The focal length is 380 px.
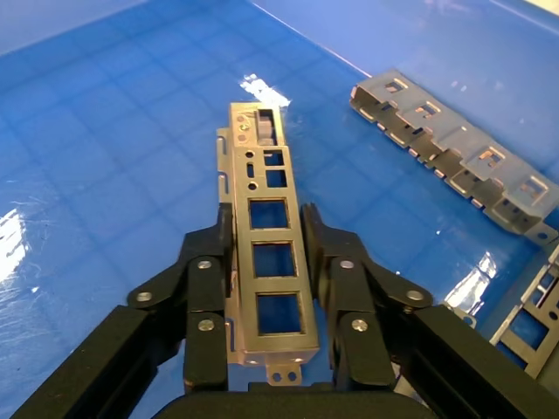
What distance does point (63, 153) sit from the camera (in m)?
0.19

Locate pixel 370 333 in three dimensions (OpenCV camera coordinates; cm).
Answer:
(2.2, 3.0, 9.2)

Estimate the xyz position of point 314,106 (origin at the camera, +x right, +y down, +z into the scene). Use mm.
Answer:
(20, -60, 227)

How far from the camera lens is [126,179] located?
182mm

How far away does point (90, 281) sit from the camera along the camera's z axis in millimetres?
152

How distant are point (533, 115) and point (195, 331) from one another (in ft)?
0.65

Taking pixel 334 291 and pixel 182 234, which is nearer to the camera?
pixel 334 291

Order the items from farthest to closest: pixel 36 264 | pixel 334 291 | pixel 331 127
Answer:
pixel 331 127, pixel 36 264, pixel 334 291

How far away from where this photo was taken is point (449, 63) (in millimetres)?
215

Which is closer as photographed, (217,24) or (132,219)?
(132,219)

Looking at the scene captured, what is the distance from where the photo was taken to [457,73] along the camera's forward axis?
0.706ft

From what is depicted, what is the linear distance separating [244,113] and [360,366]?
0.472ft

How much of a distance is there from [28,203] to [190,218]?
0.251 feet

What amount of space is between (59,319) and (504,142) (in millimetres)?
234

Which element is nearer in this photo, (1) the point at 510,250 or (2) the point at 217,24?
(1) the point at 510,250

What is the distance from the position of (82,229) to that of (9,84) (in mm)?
116

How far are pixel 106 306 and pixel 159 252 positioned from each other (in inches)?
1.21

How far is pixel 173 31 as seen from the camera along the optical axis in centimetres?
25.2

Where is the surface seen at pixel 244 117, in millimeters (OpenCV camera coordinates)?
(-18, -47, 193)

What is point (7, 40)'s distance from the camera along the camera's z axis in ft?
0.72

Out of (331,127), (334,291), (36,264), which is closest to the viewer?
(334,291)

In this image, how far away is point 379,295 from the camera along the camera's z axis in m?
0.11

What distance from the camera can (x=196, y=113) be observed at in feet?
0.70
